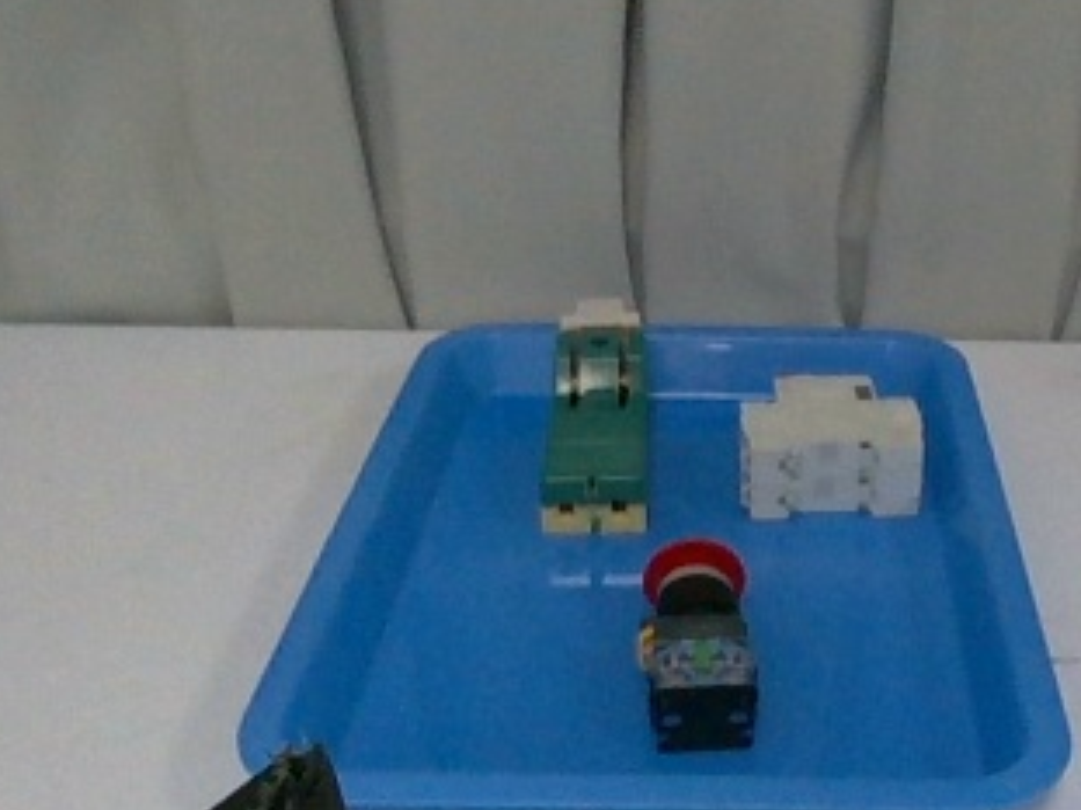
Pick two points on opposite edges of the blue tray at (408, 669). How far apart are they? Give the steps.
Actual size ~ 26.2 cm
Edges: (318, 564), (1027, 583)
Size in the image = sqrt((1027 - 318)**2 + (583 - 564)**2) = 709 px
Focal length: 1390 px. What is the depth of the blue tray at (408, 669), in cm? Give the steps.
Distance = focal length * actual size / size in the image = 1390 * 26.2 / 709 = 51.4 cm
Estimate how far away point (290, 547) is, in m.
0.58
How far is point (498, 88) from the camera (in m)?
0.65
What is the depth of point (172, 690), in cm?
50.3
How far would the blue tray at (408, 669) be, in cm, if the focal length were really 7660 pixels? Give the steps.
Distance = focal length * actual size / size in the image = 7660 * 26.2 / 709 = 283.1 cm
